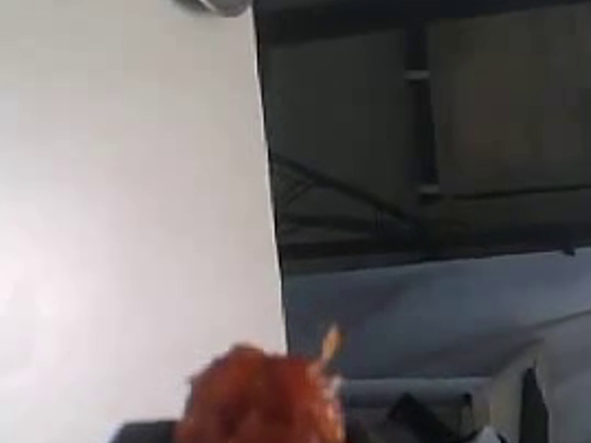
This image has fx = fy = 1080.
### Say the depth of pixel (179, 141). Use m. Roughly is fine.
Looks like 0.7 meters.

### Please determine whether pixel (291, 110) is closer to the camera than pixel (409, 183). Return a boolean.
true

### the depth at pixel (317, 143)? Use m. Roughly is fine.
Approximately 3.3 meters.

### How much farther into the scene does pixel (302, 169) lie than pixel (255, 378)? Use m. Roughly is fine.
Just about 2.6 meters.

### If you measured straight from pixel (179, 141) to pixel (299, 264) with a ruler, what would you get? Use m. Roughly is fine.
My estimate is 1.8 meters.

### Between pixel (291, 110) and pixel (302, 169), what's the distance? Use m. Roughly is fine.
That's roughly 0.5 meters.

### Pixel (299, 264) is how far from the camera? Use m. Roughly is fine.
Depth: 2.5 meters.

